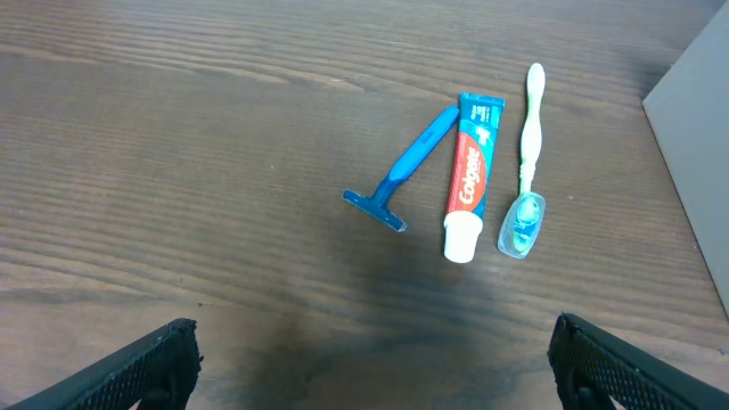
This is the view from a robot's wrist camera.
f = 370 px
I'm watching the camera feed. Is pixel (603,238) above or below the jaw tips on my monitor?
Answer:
above
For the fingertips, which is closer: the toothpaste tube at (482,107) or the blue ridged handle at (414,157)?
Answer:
the blue ridged handle
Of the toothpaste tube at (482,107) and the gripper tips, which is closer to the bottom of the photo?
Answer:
the gripper tips
